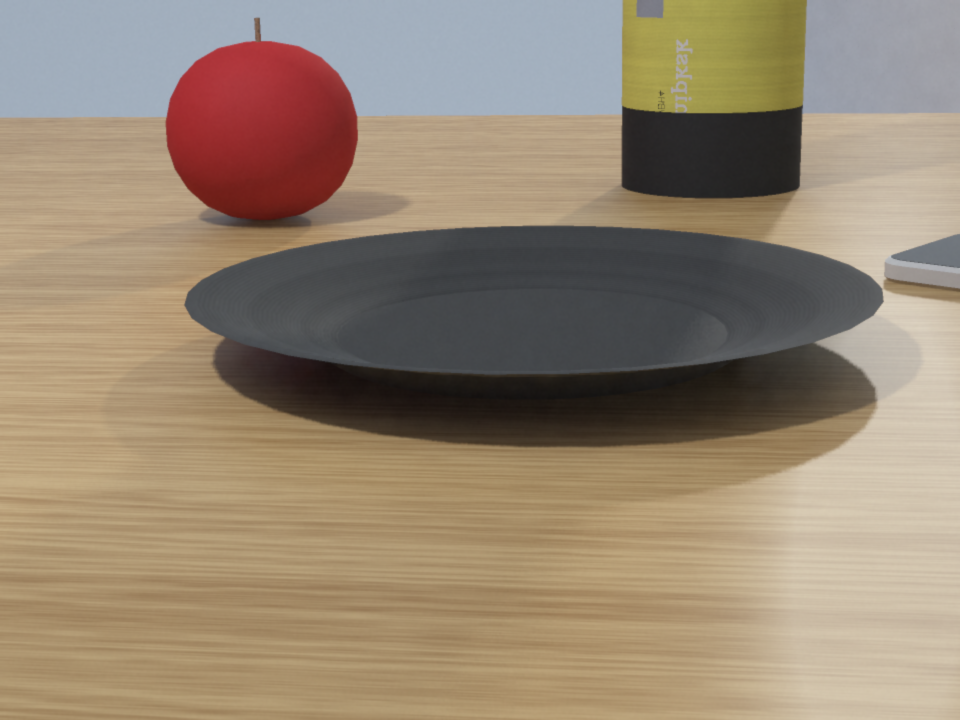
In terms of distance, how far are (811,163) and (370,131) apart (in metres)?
0.319

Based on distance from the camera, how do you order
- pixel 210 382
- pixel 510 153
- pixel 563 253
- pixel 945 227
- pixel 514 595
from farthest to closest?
pixel 510 153
pixel 945 227
pixel 563 253
pixel 210 382
pixel 514 595

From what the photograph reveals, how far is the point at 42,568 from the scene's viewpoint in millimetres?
296

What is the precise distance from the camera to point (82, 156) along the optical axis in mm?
919

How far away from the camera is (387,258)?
52.4 centimetres

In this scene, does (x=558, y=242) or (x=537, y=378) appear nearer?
(x=537, y=378)

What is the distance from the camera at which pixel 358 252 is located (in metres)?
0.524

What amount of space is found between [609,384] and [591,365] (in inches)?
0.98

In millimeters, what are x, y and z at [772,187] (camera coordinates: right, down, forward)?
(139, -82, 729)

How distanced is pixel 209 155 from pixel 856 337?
0.303 m

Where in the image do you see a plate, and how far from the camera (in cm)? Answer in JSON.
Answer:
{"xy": [534, 307], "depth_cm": 48.9}

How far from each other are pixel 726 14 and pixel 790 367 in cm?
31.7

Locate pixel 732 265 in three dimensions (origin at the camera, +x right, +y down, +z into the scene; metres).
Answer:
(0.083, -0.031, 0.503)

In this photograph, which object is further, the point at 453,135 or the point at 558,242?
the point at 453,135

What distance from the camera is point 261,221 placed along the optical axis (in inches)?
26.82

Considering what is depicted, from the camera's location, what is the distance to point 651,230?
0.540 meters

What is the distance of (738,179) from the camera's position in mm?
721

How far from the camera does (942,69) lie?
16.520 feet
